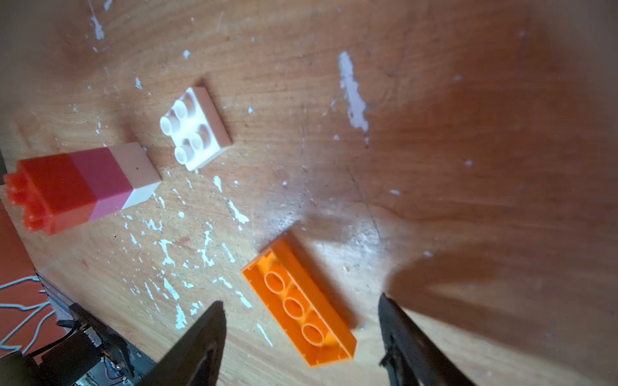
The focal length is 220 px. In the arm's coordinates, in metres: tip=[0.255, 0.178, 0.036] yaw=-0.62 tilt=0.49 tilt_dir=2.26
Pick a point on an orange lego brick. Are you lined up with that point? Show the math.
Orange lego brick: at (318, 333)
Going straight down, the gripper lands at: (324, 276)
Error right in the picture ≈ 0.001 m
Error up in the picture ≈ -0.027 m
Picture right, in the arm's axes = (cos(yaw), sin(yaw)) = (cos(-0.62), sin(-0.62)) = (0.814, -0.581)
Picture up, in the arm's axes = (-sin(yaw), cos(yaw)) = (0.581, 0.814)
Move = error right * picture right + error up * picture up = 0.001 * (0.814, -0.581) + (-0.027) * (0.581, 0.814) = (-0.015, -0.023) m
Goal = tip + move = (0.255, 0.178) + (-0.015, -0.023) = (0.240, 0.155) m
Length of the move = sqrt((-0.015)^2 + (-0.023)^2) = 0.027 m
Lined up (within 0.02 m)? 0.027 >= 0.02, so no
